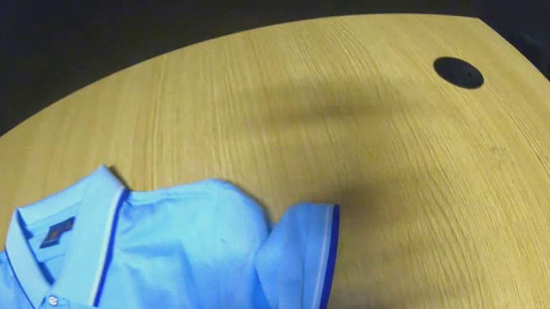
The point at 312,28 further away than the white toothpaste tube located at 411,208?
I don't see a white toothpaste tube.

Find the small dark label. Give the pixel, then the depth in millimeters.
56,231, 208 millimeters

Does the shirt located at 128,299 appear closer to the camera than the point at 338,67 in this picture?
Yep

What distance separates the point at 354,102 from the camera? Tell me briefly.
From the viewpoint of this photo, the point at 354,102 is 250 millimeters away.

